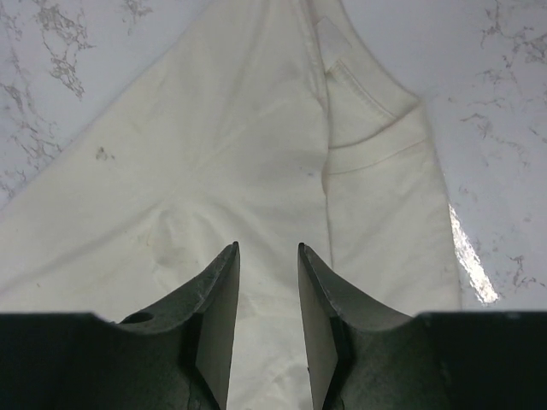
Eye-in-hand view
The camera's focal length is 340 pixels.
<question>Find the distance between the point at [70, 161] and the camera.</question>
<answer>14.4 inches</answer>
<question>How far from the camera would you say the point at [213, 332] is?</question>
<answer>3.2 inches</answer>
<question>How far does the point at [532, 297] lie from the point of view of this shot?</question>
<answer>9.8 inches</answer>
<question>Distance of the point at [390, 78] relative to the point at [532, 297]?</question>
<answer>7.7 inches</answer>
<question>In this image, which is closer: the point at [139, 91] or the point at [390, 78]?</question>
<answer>the point at [390, 78]</answer>
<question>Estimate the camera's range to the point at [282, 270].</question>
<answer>12.3 inches</answer>
